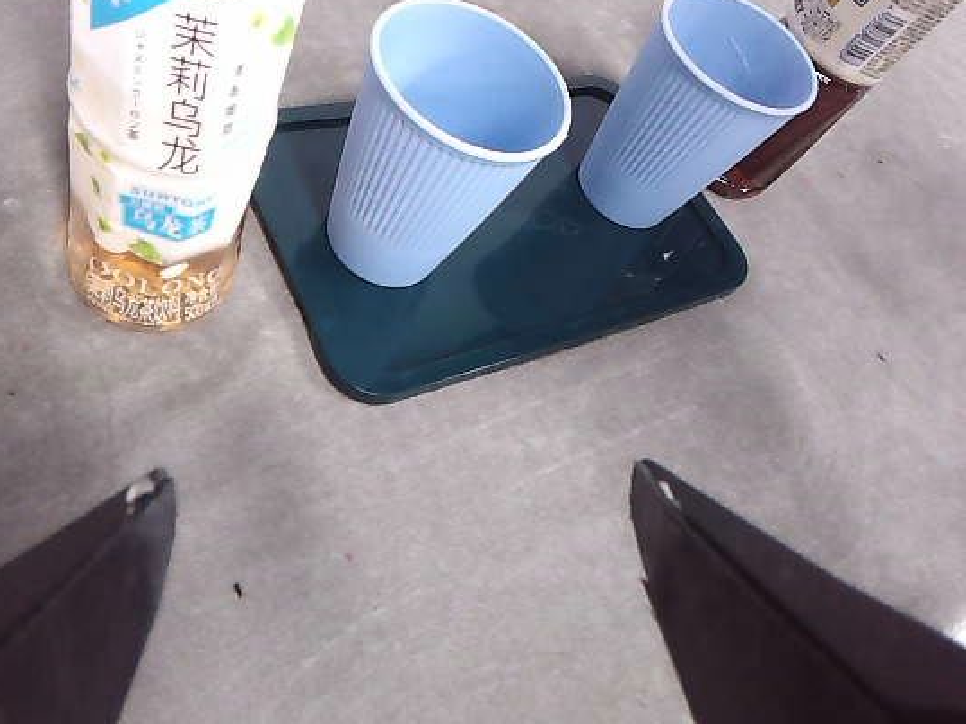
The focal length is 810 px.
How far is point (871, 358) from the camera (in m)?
0.47
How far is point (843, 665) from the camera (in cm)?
7.2
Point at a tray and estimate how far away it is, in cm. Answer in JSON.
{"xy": [534, 293], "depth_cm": 40.2}
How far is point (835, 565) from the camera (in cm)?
38.1
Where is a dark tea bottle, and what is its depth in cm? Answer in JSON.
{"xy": [868, 13], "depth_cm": 38.4}
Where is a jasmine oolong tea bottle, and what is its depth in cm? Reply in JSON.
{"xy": [178, 94], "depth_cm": 22.3}
